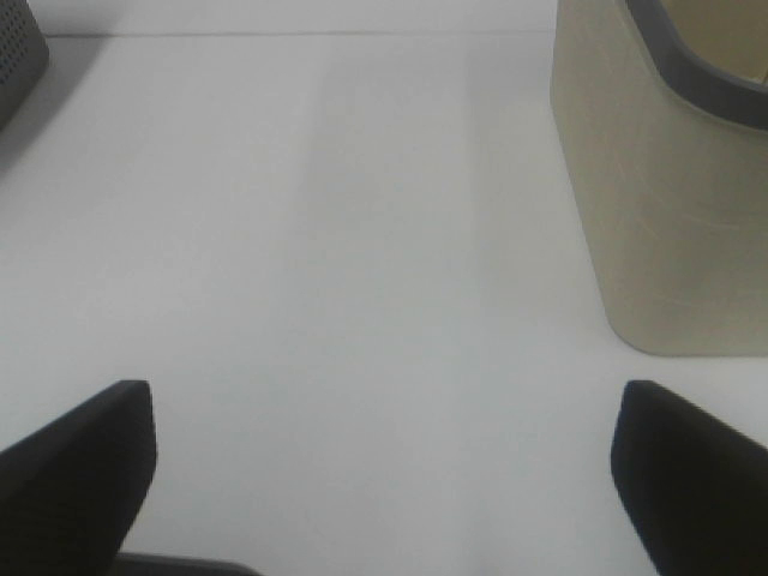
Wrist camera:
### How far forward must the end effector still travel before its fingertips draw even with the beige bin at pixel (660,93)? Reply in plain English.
19.6 centimetres more.

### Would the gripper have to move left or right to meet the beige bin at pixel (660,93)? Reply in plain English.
The beige bin at pixel (660,93)? right.

